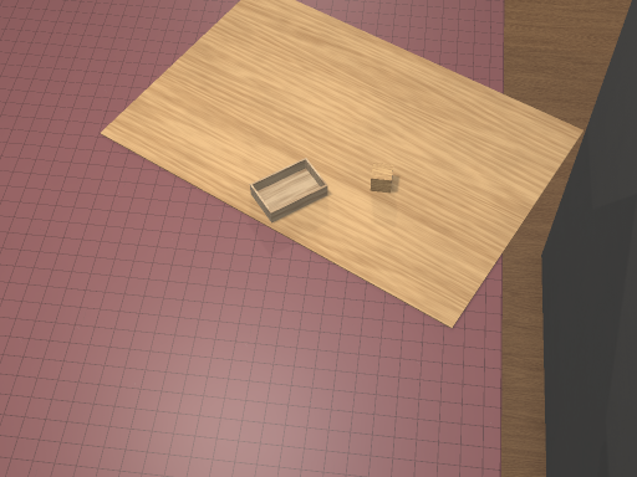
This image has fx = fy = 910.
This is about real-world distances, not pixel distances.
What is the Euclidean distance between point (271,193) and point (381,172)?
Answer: 14.3 cm
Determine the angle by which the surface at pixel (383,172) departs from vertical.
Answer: 90°
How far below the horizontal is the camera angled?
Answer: 56°
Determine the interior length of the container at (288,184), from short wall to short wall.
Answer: 7.9 cm
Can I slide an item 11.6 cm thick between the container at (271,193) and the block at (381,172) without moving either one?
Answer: no
